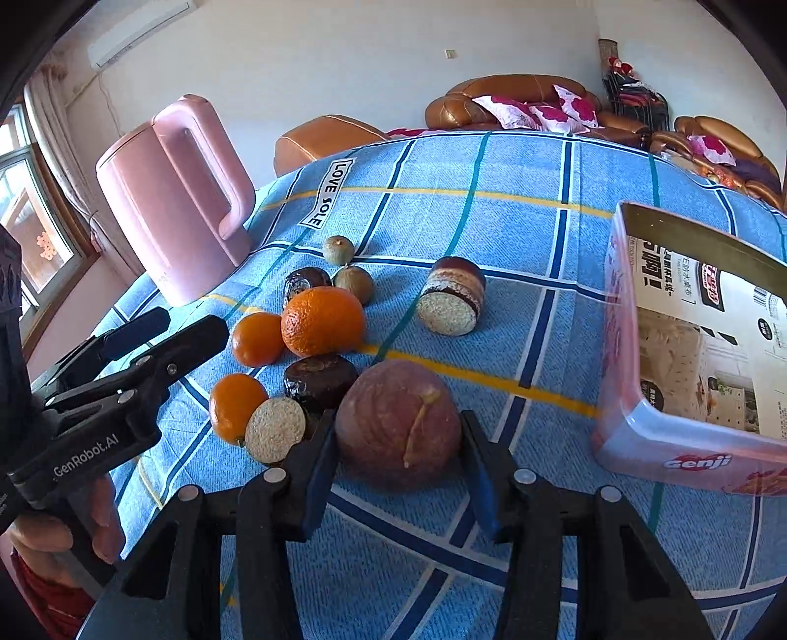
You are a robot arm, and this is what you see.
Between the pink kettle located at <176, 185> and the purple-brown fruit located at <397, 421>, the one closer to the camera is the purple-brown fruit.
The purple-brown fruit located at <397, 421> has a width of 1.6 inches.
